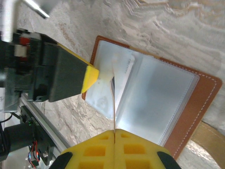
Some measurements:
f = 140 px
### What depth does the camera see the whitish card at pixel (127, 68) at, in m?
It's roughly 0.174 meters from the lens.

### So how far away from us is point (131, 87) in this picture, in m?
Point (131, 87) sits about 0.172 meters away.

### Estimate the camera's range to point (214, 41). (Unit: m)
Looks like 0.116 meters.

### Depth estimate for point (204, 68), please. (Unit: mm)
122 millimeters or so.

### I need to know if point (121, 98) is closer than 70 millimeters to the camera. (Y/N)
N

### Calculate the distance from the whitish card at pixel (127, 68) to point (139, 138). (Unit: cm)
Just about 11.0 centimeters.

